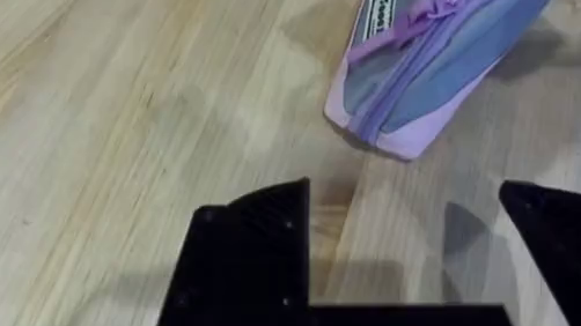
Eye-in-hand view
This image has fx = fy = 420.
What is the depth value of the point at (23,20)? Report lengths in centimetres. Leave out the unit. 29.7
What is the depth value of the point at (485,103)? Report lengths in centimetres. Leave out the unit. 28.9
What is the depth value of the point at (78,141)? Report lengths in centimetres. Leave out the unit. 27.1
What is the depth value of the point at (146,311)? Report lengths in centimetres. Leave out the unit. 24.2
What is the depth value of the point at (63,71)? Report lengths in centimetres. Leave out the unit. 28.6
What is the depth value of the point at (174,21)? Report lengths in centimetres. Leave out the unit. 30.0
